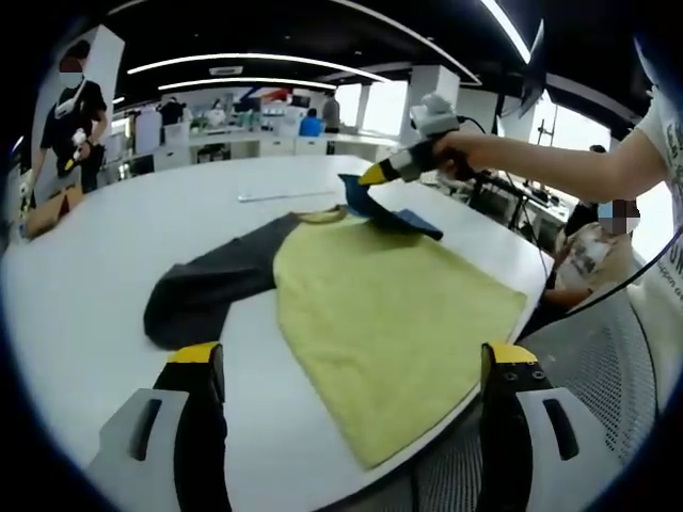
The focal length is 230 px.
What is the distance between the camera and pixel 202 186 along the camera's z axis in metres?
0.58

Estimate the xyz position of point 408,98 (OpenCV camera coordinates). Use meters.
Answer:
(1.197, -3.233, 3.872)

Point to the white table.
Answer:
(96,277)

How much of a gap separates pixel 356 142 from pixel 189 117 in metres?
4.42

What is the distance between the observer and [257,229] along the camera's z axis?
0.39 meters

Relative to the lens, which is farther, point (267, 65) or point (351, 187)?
point (267, 65)

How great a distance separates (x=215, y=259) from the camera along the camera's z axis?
299 mm

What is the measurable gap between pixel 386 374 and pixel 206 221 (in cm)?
43.2

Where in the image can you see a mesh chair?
(598, 352)

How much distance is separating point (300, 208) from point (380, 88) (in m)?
6.24

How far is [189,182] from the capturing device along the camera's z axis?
598 millimetres

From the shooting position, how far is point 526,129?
3094mm

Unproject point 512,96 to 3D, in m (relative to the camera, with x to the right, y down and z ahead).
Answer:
(3.599, -3.476, 3.155)

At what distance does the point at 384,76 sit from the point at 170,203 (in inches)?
251.16

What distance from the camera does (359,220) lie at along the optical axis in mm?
478

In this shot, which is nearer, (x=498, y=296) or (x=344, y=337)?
(x=344, y=337)

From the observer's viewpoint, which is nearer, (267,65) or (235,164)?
(235,164)

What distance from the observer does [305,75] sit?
5114 millimetres

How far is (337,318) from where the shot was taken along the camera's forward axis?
25.0cm
